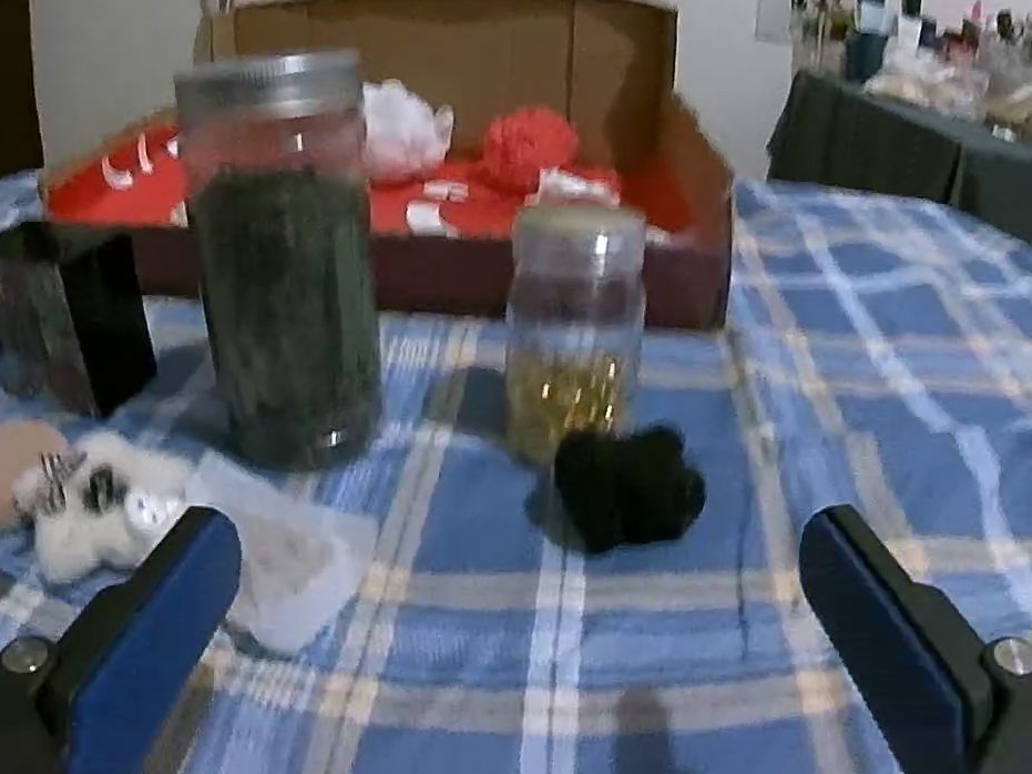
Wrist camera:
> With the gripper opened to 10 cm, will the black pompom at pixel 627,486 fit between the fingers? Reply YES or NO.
YES
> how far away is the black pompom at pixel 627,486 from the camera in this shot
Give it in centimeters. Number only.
17.8
